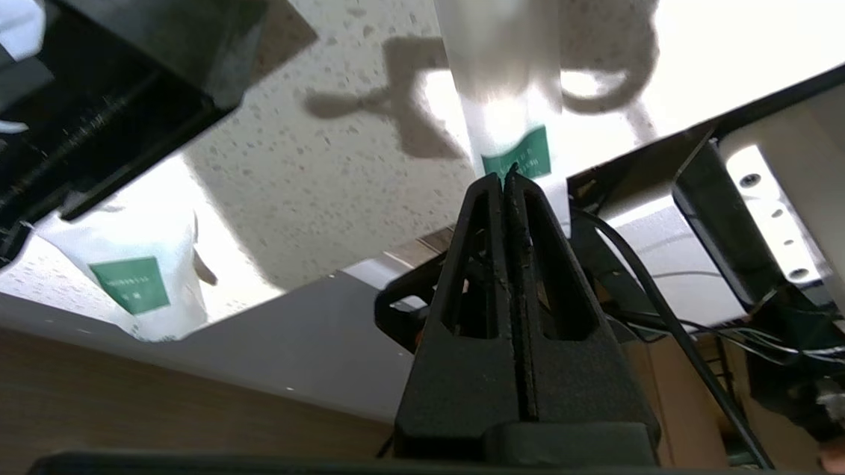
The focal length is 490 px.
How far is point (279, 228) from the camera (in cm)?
24.7
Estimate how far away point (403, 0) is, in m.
0.147
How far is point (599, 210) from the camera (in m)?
0.308
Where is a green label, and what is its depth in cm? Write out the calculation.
Location: (131, 283)
Endpoints: (106, 291), (160, 275)
Apparent span = sqrt((160 - 106)^2 + (291 - 275)^2) = 56 px
True span: about 2.6 cm
Depth = focal length * true span / apparent span = 490 * 2.6 / 56 = 22.8 cm
